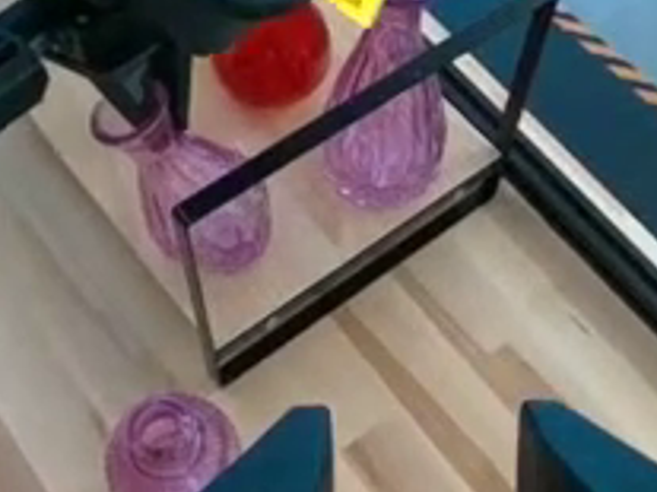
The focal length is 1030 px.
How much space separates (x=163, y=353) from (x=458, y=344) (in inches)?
6.44

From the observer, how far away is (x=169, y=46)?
1.402 ft

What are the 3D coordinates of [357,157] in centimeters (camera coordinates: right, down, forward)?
(1.5, -4.6, 54.0)

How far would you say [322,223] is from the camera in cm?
55.9

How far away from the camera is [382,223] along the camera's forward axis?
0.56 m

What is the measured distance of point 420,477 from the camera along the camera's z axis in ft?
1.76

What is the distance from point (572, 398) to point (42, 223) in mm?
319

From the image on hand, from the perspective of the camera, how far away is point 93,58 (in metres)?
0.40

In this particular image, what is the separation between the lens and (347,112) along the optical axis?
43.0 cm

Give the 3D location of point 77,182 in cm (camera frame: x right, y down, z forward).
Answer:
(-15.0, -3.8, 62.1)

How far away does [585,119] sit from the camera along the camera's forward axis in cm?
168.5

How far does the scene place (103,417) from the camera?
21.65 inches

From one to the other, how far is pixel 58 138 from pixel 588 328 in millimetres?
318

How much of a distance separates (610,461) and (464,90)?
0.56m

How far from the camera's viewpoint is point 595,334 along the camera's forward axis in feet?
1.89

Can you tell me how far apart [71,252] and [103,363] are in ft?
0.24

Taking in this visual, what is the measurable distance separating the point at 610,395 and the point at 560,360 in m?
0.03

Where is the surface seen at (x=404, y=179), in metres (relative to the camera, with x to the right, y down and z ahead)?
(0.040, -0.035, 0.547)
